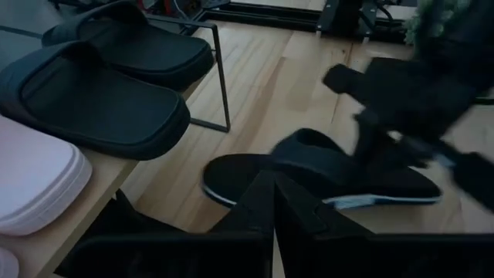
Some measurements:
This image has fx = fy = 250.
from the fingertips, is the thong flip-flop @ (306, 157) under 300 mm away
Write 1 for yes and 0 for no.
1
from the fingertips, is the black flip-flop @ (165, 58) under 100 mm away
Write 1 for yes and 0 for no.
0
